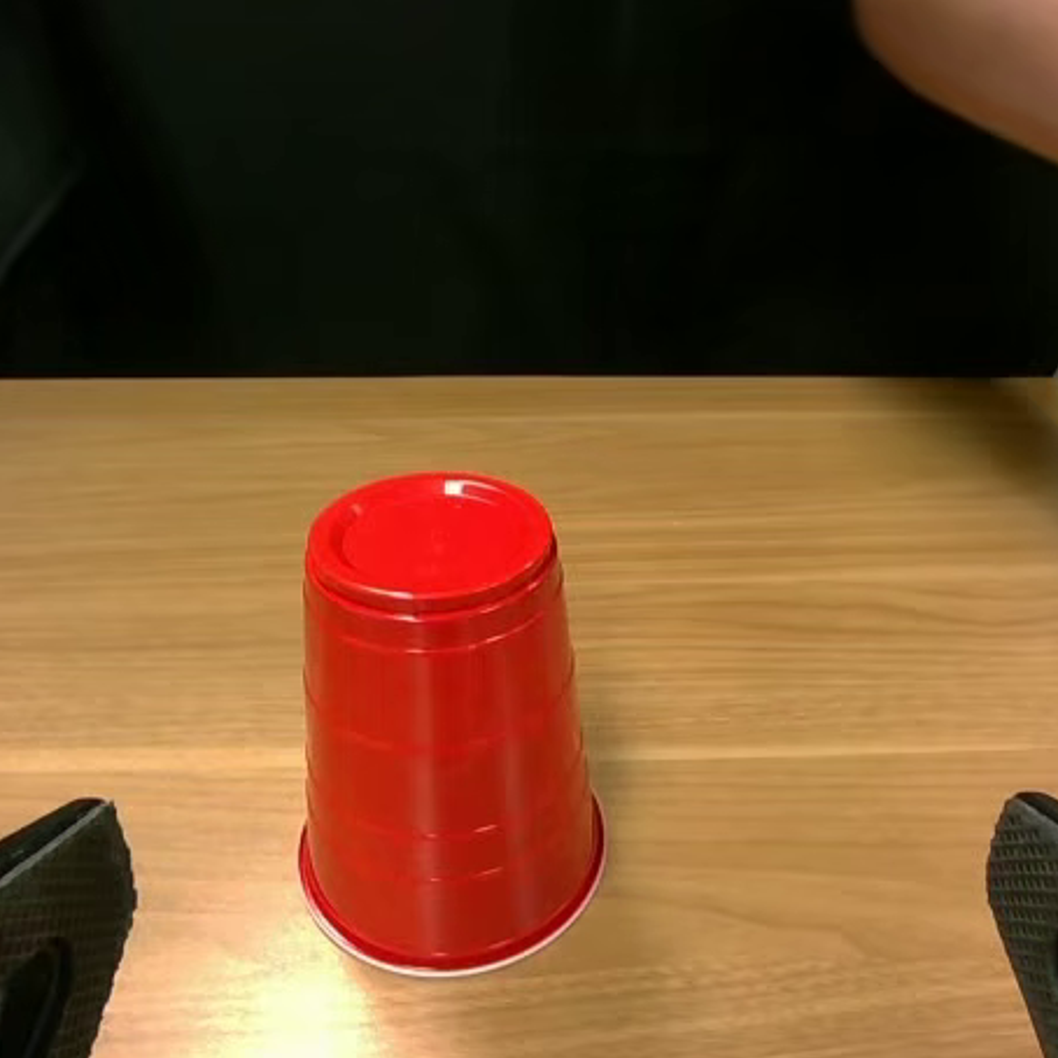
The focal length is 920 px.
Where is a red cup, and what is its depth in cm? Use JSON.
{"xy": [453, 847], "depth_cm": 22.9}
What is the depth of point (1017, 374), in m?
0.649
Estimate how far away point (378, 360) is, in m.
0.650
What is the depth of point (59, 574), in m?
0.409
